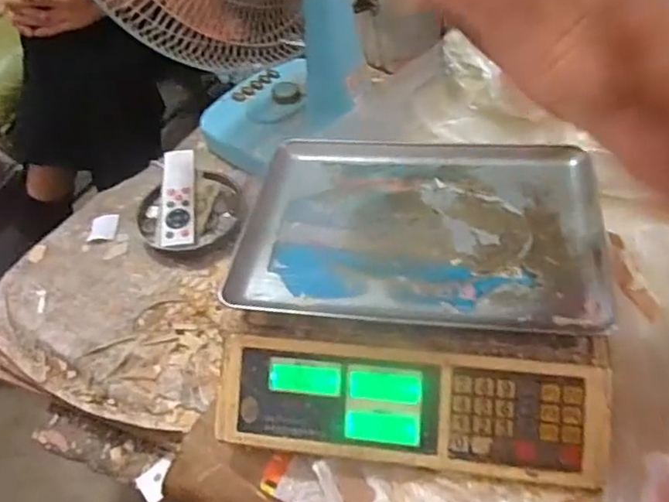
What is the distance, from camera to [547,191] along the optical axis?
0.59 meters

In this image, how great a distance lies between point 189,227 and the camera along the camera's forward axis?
2.448ft

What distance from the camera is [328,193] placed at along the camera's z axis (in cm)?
62.9

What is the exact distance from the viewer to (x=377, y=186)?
2.067 feet

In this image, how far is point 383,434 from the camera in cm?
51.7

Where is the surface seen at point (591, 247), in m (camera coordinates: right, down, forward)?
(0.231, -0.003, 0.529)

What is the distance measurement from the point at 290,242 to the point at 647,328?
1.178ft

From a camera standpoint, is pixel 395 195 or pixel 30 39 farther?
pixel 30 39

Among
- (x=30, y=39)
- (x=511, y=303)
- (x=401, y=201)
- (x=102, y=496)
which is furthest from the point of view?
(x=102, y=496)

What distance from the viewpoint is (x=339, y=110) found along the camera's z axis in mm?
761

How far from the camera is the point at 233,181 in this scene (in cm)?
81.3

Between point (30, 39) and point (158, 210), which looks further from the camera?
point (30, 39)

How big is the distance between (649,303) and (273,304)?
371mm

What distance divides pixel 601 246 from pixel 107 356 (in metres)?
0.52

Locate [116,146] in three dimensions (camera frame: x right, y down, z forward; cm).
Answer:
(-40.8, -19.6, 113.7)

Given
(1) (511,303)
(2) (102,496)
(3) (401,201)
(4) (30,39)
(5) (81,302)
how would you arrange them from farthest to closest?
(2) (102,496) > (4) (30,39) > (5) (81,302) > (3) (401,201) > (1) (511,303)

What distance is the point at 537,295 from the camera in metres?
0.51

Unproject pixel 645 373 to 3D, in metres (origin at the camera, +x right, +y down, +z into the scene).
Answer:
(0.292, 0.115, 0.556)

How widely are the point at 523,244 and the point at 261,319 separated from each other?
0.25 m

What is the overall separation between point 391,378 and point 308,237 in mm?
162

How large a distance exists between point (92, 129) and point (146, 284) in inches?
20.26

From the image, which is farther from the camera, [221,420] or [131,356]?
[131,356]

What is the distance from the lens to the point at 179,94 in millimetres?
1672
